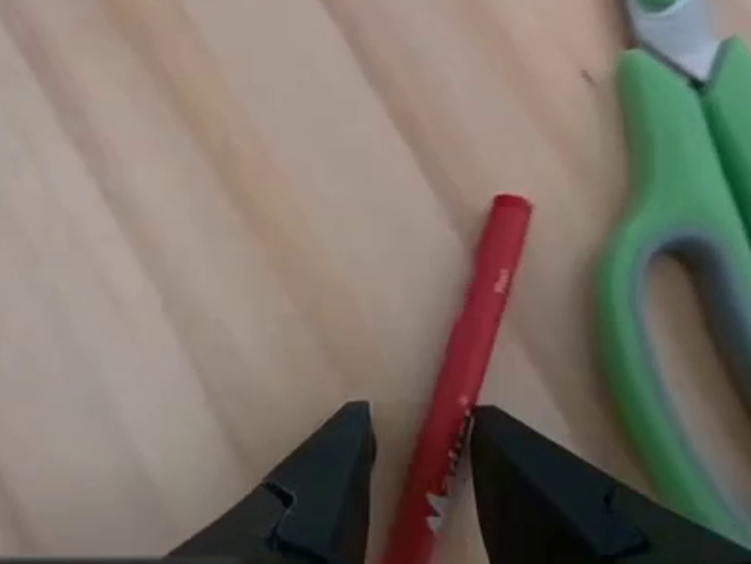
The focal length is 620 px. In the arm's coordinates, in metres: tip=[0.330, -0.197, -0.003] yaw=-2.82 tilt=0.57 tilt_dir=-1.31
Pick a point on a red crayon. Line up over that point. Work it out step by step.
Red crayon: at (466, 388)
Going straight down, the gripper lands at: (427, 429)
Gap right in the picture ≈ 0.006 m
Gap up in the picture ≈ 0.008 m
Picture right, in the arm's axes = (cos(yaw), sin(yaw)) = (cos(-2.82), sin(-2.82)) = (-0.949, -0.316)
Picture up, in the arm's axes = (-sin(yaw), cos(yaw)) = (0.316, -0.949)
Move = gap right × picture right + gap up × picture up = 0.006 × (-0.949, -0.316) + 0.008 × (0.316, -0.949) = (-0.003, -0.009) m
Goal = tip + move = (0.330, -0.197) + (-0.003, -0.009) = (0.327, -0.206) m
Length of the move = √((-0.003)² + (-0.009)²) = 0.009 m
Lined up already (within 0.02 m)? 0.009 < 0.02, so yes
